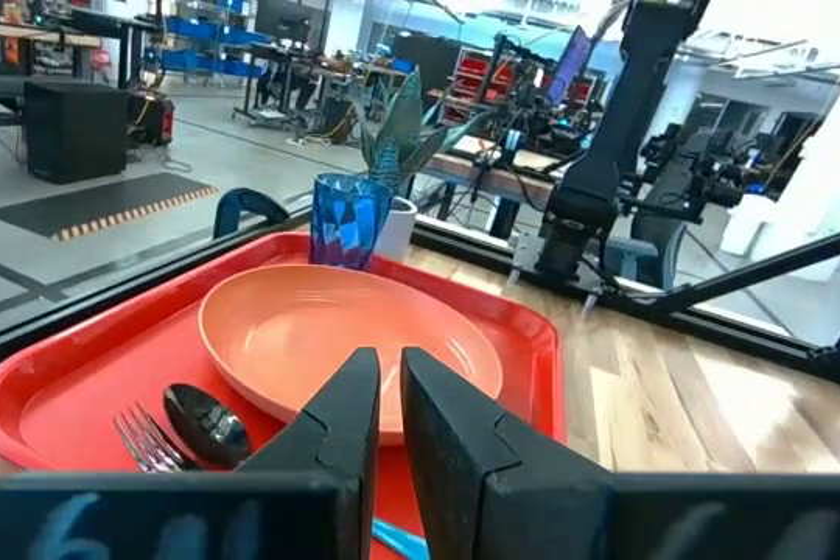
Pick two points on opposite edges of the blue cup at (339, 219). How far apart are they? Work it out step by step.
Physical size ~ 7.5 cm
Endpoints: (312, 216), (381, 226)
Size in the image = sqrt((381 - 312)**2 + (226 - 216)**2) = 70 px
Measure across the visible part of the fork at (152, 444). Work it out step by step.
Physical size ~ 2.3 cm
Endpoints: (135, 461), (165, 433)
Size in the image = sqrt((165 - 135)**2 + (461 - 433)**2) = 41 px
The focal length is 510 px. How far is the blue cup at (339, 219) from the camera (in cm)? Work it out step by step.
Depth = focal length * physical size / size in the image = 510 * 7.5 / 70 = 54.6 cm
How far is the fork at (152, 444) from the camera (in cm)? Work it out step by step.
Depth = focal length * physical size / size in the image = 510 * 2.3 / 41 = 28.6 cm
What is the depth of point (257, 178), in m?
4.17
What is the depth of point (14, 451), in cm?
25.4
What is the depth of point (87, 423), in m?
0.31
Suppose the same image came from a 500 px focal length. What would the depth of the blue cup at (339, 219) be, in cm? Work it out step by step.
Depth = focal length * physical size / size in the image = 500 * 7.5 / 70 = 53.6 cm
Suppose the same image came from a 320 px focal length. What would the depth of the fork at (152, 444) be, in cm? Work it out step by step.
Depth = focal length * physical size / size in the image = 320 * 2.3 / 41 = 18.0 cm
